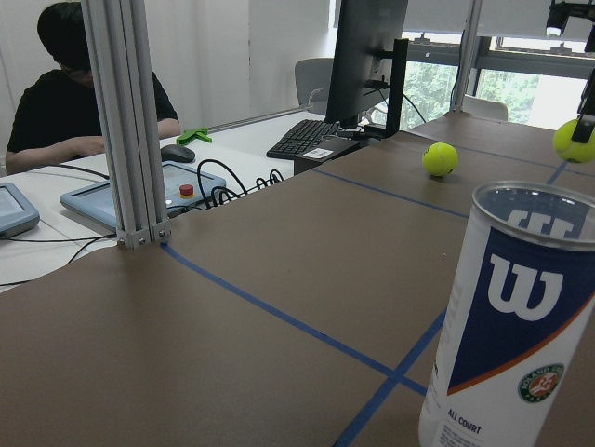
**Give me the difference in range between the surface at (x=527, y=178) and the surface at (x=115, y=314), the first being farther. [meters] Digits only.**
0.432

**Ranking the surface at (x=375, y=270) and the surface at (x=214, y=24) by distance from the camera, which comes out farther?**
surface at (x=214, y=24)

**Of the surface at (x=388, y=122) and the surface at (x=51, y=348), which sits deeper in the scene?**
surface at (x=388, y=122)

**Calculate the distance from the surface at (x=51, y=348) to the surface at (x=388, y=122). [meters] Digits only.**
1.099

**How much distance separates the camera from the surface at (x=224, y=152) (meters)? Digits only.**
1.306

